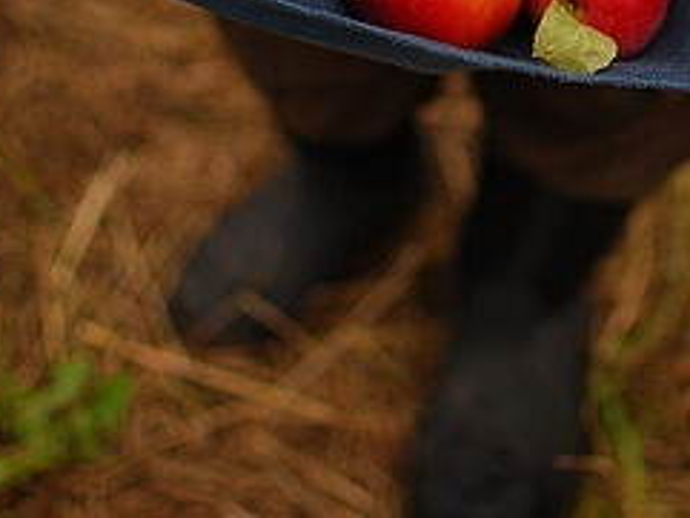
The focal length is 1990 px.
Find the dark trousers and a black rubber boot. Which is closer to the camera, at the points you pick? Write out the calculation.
Dark trousers: pixel (511, 113), depth ≈ 85.9 cm
Black rubber boot: pixel (296, 236), depth ≈ 102.4 cm
Depths: 85.9 < 102.4
Closer to the camera: dark trousers
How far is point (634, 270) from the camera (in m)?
1.076
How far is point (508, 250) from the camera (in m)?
0.954
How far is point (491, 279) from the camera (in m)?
0.977
